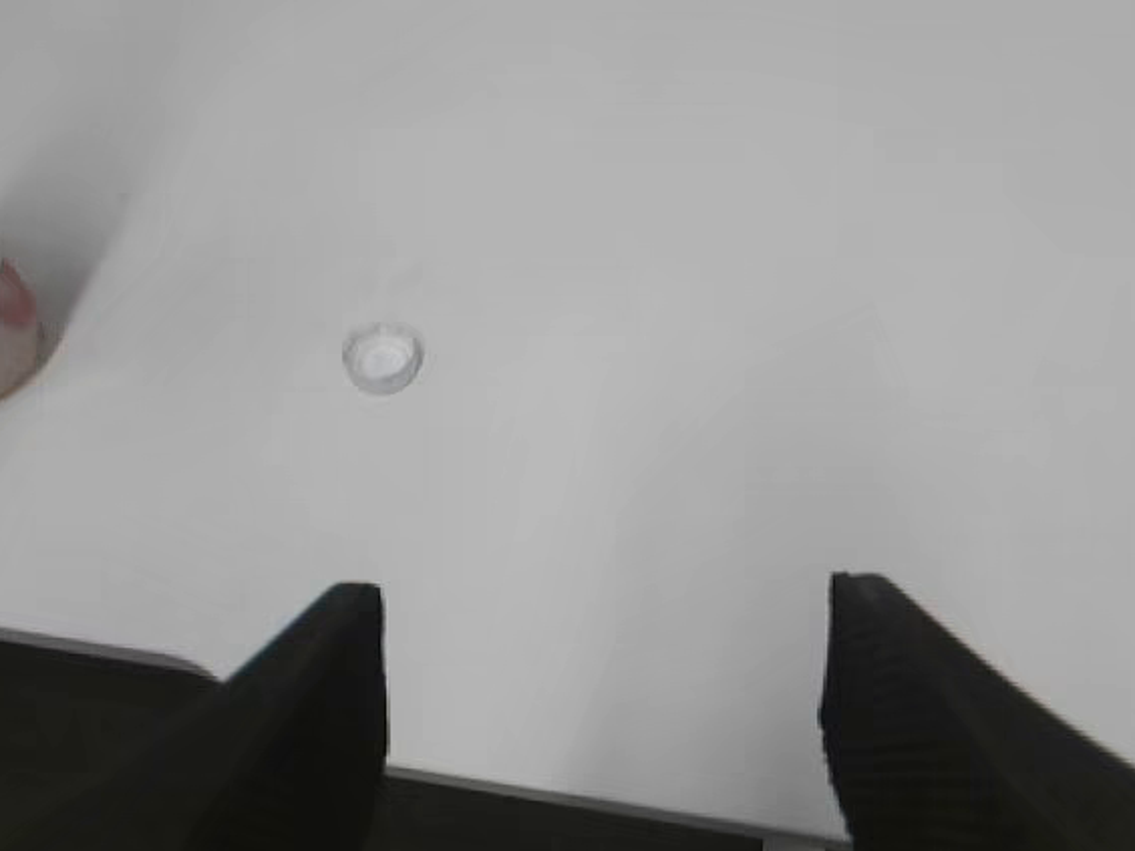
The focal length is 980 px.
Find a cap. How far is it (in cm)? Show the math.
Pixel: (383, 359)
Edge pixels: (343, 360), (421, 360)
Apparent size = 421 - 343 = 78 px
Physical size: about 3.1 cm
Distance = focal length * physical size / apparent size = 980 * 3.1 / 78 = 38.9 cm
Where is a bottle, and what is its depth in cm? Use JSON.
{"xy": [3, 322], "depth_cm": 36.5}
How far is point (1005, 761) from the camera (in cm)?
7.9
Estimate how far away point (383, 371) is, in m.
0.40
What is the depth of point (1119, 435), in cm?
39.9
